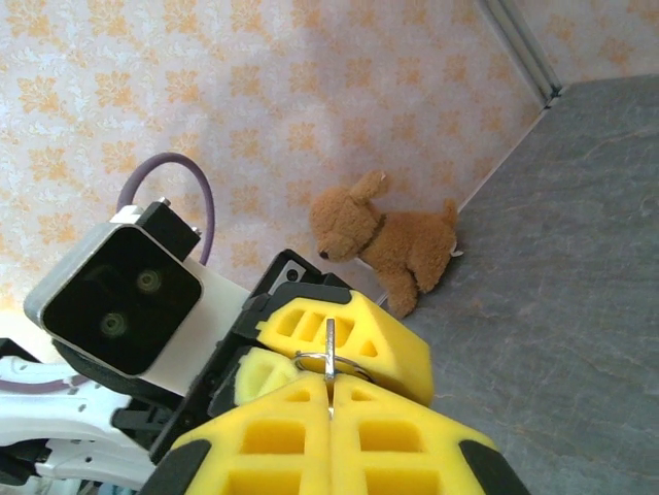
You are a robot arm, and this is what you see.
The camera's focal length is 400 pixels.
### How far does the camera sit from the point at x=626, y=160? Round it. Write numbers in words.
fifty-two centimetres

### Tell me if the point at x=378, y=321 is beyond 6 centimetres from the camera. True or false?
true

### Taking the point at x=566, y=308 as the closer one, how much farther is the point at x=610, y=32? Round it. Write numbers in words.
fifteen centimetres

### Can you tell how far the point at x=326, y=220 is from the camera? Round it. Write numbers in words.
sixty-two centimetres

